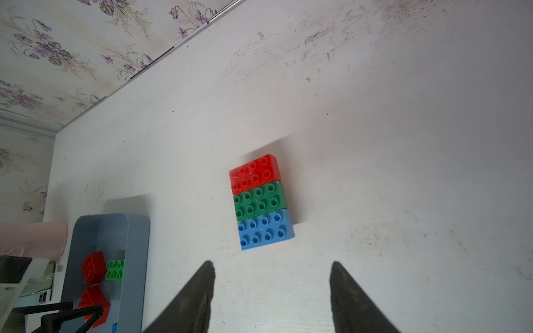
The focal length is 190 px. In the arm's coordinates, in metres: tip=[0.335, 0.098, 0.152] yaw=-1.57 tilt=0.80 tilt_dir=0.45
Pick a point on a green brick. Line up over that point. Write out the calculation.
Green brick: pixel (263, 199)
Spot straight below the gripper: (317, 238)
Offset right in the image ≈ -0.054 m
Offset up in the image ≈ 0.043 m
Image right, in the arm's axes = (cos(yaw), sin(yaw)) = (cos(-1.57), sin(-1.57)) = (0.001, -1.000)
Image up, in the arm's axes = (-sin(yaw), cos(yaw)) = (1.000, 0.001)
Move = offset right × image right + offset up × image up = -0.054 × (0.001, -1.000) + 0.043 × (1.000, 0.001) = (0.043, 0.054) m
Target = tip + move = (0.335, 0.098) + (0.043, 0.054) = (0.378, 0.152) m
Length of the move = √(0.043² + 0.054²) = 0.069 m
Lined up before moving (within 0.02 m)? 0.069 ≥ 0.02, so no
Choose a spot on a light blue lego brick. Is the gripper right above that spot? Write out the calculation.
Light blue lego brick: pixel (267, 229)
Spot straight below the gripper: (317, 238)
Offset right in the image ≈ -0.049 m
Offset up in the image ≈ 0.011 m
Image right, in the arm's axes = (cos(yaw), sin(yaw)) = (cos(-1.57), sin(-1.57)) = (0.001, -1.000)
Image up, in the arm's axes = (-sin(yaw), cos(yaw)) = (1.000, 0.001)
Move = offset right × image right + offset up × image up = -0.049 × (0.001, -1.000) + 0.011 × (1.000, 0.001) = (0.011, 0.049) m
Target = tip + move = (0.335, 0.098) + (0.011, 0.049) = (0.346, 0.147) m
Length of the move = √(0.011² + 0.049²) = 0.050 m
Lined up (within 0.02 m)? 0.050 ≥ 0.02, so no
